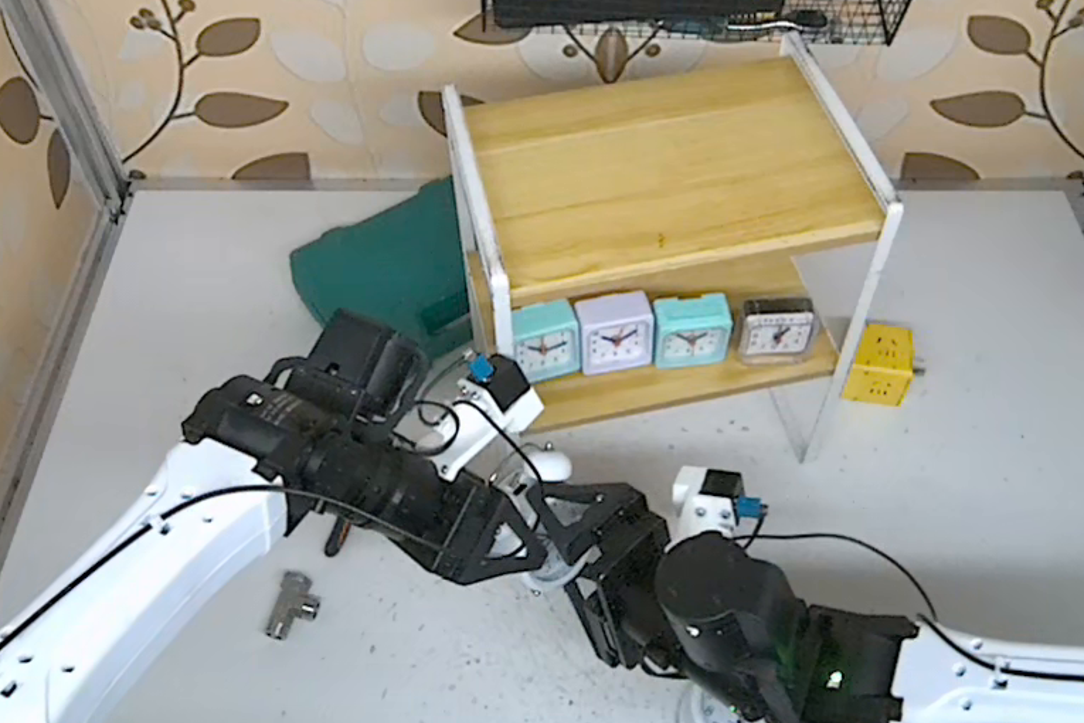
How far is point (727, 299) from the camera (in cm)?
84.6
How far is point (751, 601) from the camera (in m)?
0.570
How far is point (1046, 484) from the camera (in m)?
0.988
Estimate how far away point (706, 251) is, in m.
0.733
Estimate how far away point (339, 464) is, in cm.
59.3
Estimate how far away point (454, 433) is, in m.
0.703
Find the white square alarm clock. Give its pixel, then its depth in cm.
(614, 332), 84.4 cm
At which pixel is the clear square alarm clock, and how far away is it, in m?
(782, 328), 0.847 m
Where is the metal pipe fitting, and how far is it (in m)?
(296, 598), 0.898 m
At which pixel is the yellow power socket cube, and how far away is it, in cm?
(883, 367), 100.2 cm
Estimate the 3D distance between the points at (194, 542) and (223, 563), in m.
0.026
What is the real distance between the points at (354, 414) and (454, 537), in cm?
10.8
